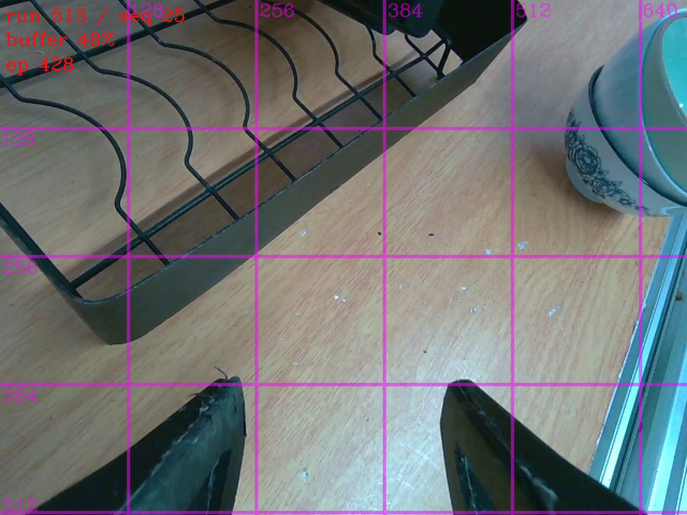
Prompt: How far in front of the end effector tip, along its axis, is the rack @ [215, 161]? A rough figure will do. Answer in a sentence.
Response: Only counting the approach direction, the rack @ [215, 161] is forward of the fingertip plane by 0.15 m.

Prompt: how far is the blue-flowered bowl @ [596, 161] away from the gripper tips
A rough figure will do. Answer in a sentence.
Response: The gap between the jaw tips and the blue-flowered bowl @ [596, 161] is about 0.25 m.

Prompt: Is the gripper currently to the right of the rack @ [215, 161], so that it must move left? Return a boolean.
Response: true

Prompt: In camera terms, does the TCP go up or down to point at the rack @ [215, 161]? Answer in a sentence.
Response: In the camera picture, the jaws need to travel toward the rack @ [215, 161] by going up.

